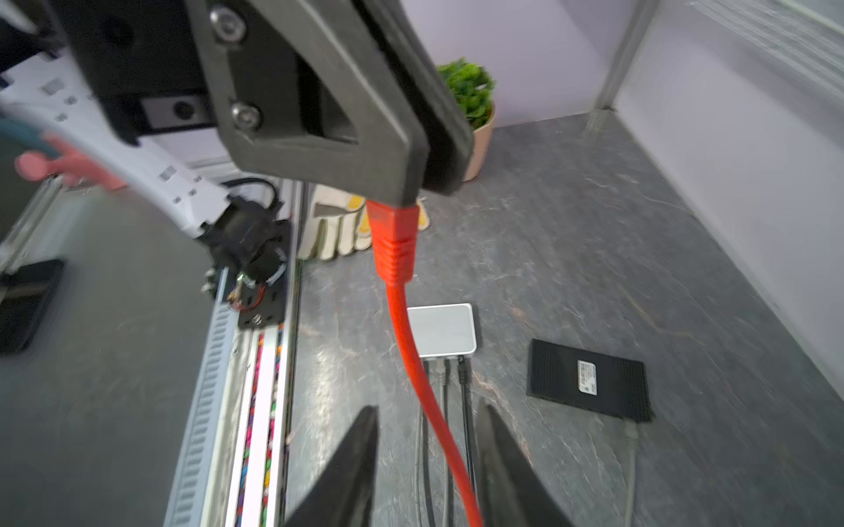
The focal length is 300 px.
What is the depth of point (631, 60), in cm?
63.4
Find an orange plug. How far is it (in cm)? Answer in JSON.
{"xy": [394, 237], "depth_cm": 7.6}
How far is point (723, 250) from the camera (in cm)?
48.6
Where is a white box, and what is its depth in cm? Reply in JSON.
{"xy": [442, 329], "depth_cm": 42.6}
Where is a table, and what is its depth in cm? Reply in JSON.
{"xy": [594, 228], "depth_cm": 52.4}
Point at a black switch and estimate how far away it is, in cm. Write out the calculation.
Location: (588, 377)
Endpoints: (585, 408), (597, 353)
Size in pixels = √((597 − 585)² + (408 − 353)²) = 56 px
Physical size ≈ 6.9 cm
Distance from the camera = focal length × physical size / size in pixels = 300 × 6.9 / 56 = 37.0 cm
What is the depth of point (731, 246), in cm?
49.0
